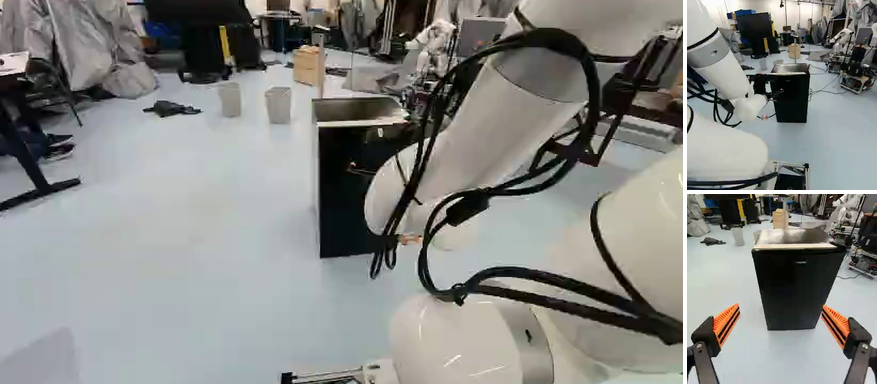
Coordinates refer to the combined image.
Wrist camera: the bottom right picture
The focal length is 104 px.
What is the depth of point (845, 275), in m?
1.683
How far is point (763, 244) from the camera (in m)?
0.564
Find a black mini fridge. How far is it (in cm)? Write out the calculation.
Position in the image: (797, 284)
Endpoints: (757, 281), (836, 275)
Apparent span = sqrt((836 - 757)^2 + (281 - 275)^2) = 79 px
Real span: about 45.6 cm
Depth = focal length * real span / apparent span = 104 * 45.6 / 79 = 60.0 cm
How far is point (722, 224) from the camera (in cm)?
443.6
